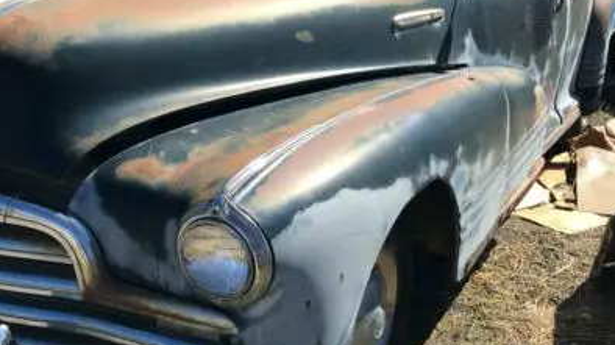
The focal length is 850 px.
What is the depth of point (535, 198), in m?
4.66
